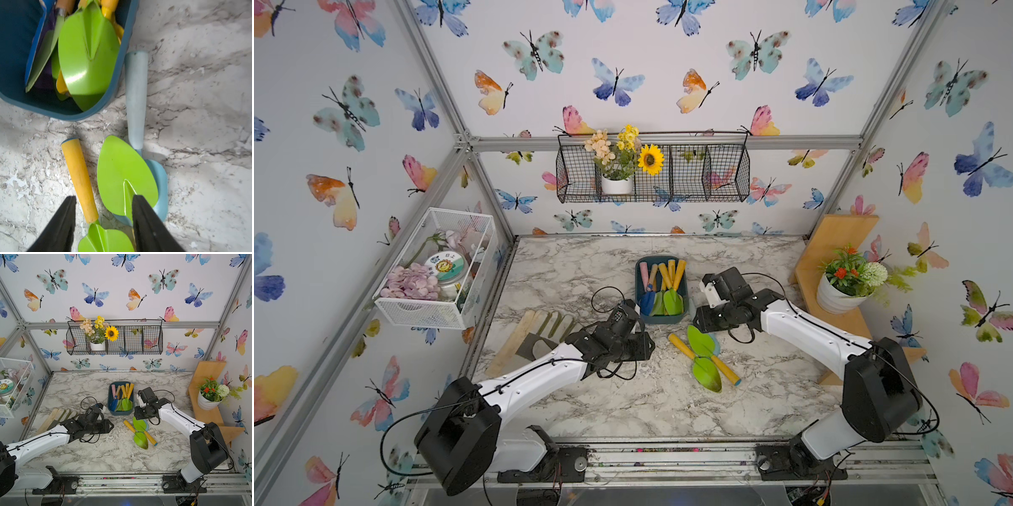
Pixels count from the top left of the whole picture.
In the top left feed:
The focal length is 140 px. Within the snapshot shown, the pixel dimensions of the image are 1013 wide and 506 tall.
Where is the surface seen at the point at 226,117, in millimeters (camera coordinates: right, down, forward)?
(110, -9, 183)

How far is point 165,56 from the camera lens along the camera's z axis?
188 millimetres

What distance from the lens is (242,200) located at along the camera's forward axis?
18.4 cm

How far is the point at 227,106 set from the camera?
0.600ft

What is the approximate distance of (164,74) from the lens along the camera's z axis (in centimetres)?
18.8

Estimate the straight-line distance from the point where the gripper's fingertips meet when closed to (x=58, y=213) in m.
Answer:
0.031

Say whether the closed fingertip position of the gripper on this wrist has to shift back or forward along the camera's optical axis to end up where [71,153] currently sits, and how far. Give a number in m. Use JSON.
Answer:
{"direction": "forward", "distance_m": 0.083}

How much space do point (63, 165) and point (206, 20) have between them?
25.4 cm

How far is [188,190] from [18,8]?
0.306 meters

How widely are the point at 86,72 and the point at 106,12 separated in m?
0.062

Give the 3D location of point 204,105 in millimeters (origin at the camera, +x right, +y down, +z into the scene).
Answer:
(89, -22, 185)

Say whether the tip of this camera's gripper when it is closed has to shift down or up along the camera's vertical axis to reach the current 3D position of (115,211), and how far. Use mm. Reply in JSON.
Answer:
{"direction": "down", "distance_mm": 53}

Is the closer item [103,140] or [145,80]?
[145,80]

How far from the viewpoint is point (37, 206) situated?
0.209 m

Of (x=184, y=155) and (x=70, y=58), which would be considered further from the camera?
(x=184, y=155)

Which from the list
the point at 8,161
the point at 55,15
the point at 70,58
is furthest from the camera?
the point at 8,161

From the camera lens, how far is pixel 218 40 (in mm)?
182

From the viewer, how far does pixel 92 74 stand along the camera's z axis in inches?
6.15

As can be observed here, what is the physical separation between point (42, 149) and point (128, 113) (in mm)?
150

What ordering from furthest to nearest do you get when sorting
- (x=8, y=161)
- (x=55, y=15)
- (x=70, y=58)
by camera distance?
1. (x=8, y=161)
2. (x=55, y=15)
3. (x=70, y=58)

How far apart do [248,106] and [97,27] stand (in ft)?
0.601

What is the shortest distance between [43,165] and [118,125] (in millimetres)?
135

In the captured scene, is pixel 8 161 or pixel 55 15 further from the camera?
pixel 8 161

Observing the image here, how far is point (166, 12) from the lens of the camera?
0.187 m

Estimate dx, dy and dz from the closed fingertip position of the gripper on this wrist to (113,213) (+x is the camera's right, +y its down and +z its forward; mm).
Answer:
(0, 57, 92)

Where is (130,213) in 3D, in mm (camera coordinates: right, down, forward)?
(4, 102, 182)

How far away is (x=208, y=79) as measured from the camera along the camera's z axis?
7.25 inches
